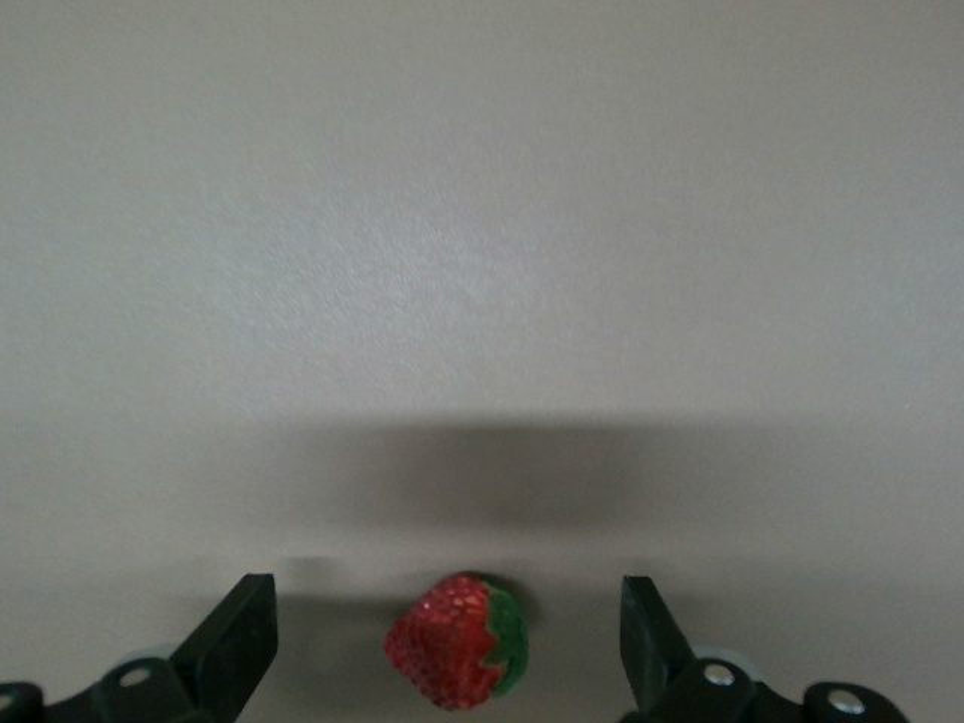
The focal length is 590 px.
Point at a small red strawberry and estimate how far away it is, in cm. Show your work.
Location: (460, 643)
Endpoints: (419, 688), (511, 597)
Size in the image = √((511 − 419)² + (688 − 597)²) = 129 px
Physical size ≈ 3.3 cm
Depth = focal length × physical size / size in the image = 590 × 3.3 / 129 = 15.1 cm
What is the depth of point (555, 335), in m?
0.167
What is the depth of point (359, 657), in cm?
16.5
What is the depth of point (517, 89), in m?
0.168
